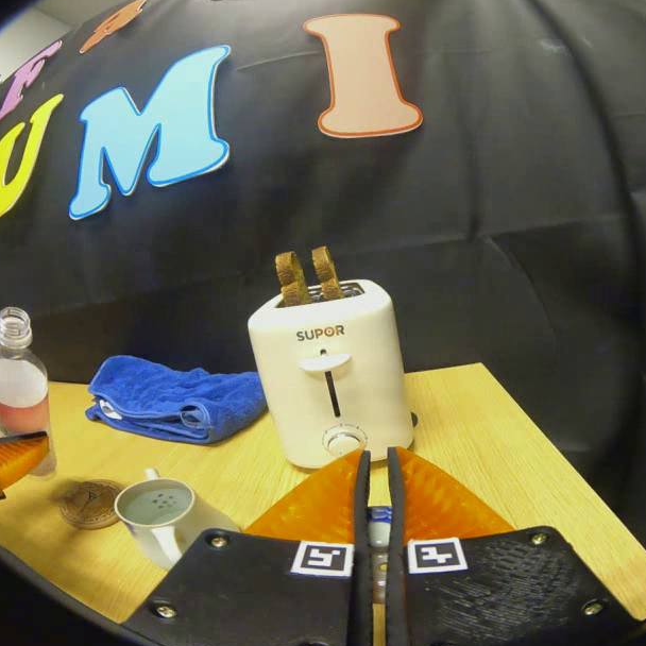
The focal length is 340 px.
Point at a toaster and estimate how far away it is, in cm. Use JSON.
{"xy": [323, 343], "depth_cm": 24.0}
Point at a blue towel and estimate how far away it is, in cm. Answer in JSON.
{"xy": [190, 407], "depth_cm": 32.7}
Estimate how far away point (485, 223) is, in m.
0.456
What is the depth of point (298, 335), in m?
0.237
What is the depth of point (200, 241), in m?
0.440
